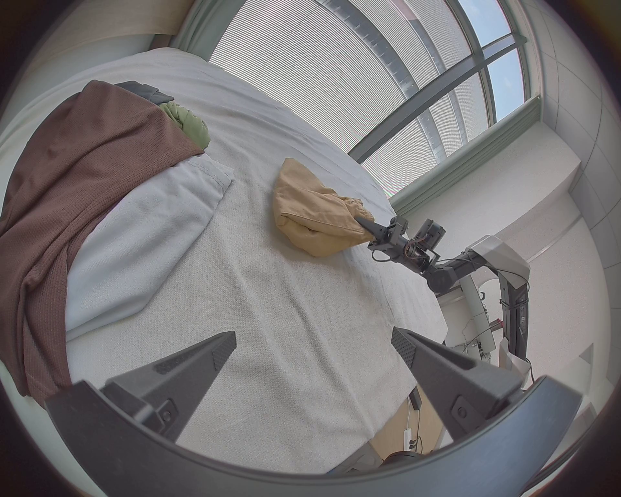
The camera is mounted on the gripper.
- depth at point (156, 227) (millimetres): 134
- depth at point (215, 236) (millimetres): 205
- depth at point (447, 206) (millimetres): 1608
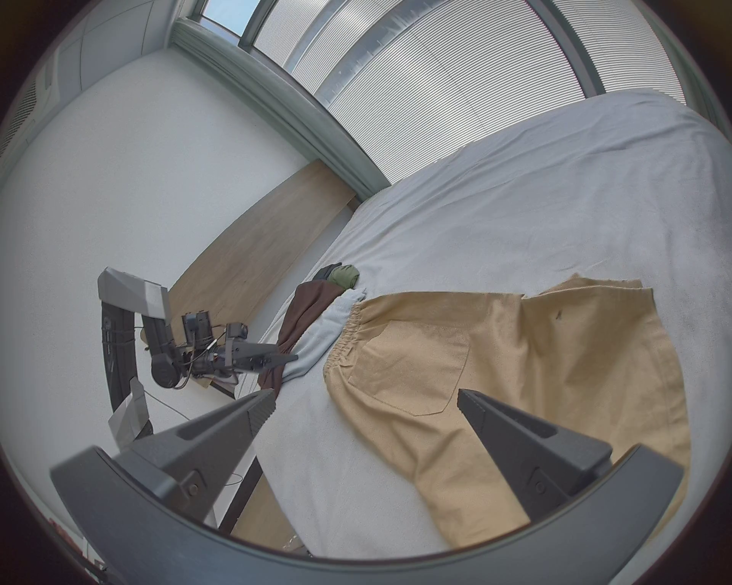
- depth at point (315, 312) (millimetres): 528
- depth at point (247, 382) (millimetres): 676
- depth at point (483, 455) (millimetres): 130
